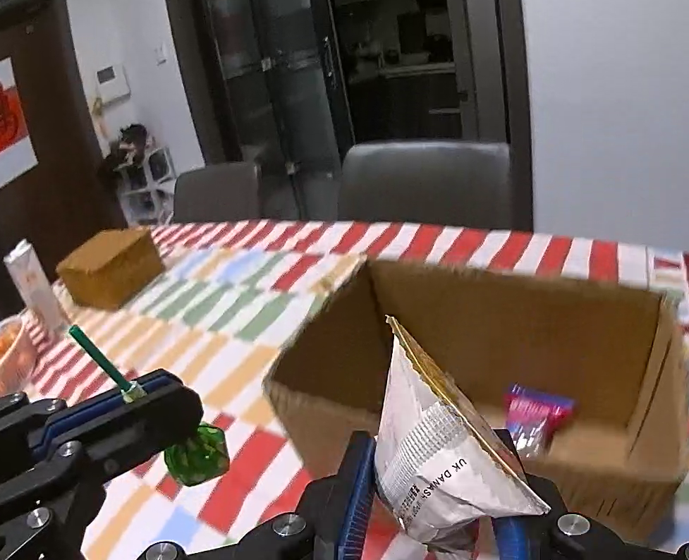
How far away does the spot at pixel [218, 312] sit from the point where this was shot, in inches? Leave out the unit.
26

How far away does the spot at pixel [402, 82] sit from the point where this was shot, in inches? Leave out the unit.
132

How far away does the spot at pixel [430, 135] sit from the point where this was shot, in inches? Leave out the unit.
136

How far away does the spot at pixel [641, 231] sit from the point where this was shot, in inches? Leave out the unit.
46

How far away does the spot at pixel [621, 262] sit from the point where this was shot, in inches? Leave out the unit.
20

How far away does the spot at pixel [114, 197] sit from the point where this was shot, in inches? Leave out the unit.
88

